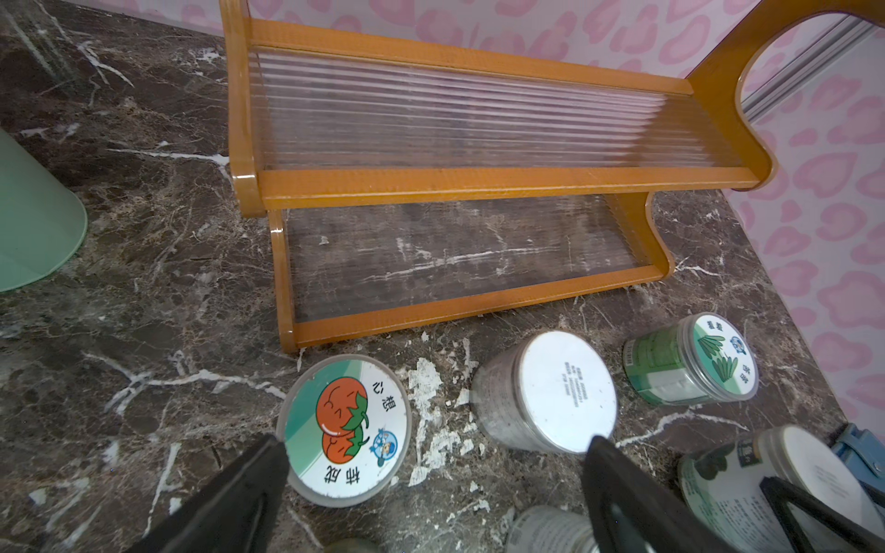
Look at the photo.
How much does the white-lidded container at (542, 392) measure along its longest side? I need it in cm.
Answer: About 11.8 centimeters
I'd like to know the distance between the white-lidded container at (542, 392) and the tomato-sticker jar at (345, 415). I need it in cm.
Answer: About 13.8 centimeters
